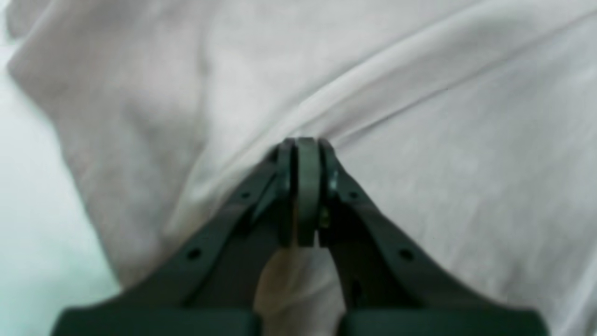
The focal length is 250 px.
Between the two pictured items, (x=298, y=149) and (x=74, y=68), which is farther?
(x=74, y=68)

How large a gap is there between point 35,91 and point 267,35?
149 millimetres

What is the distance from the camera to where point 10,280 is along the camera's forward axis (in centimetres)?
14.4

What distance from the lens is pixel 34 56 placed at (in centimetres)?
15.1

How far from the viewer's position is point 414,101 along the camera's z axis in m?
0.122

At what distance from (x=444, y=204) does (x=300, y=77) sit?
0.092 meters

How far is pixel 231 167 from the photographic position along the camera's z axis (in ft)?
0.403

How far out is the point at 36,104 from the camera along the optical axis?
15.0 centimetres

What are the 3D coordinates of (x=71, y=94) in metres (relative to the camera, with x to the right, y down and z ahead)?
(-0.134, -0.044, 0.145)

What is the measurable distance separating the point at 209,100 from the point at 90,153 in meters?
0.076

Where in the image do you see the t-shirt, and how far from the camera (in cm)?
(419, 141), 12.2 cm

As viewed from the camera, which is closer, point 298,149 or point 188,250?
point 188,250

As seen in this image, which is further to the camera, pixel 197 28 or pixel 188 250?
pixel 197 28

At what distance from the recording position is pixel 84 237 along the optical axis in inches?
5.32

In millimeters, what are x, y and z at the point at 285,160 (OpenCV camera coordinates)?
(-7, -4, 97)

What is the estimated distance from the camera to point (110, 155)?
13.5 centimetres

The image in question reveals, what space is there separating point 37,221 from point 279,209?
153mm

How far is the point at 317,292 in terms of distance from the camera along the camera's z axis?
11.3 centimetres
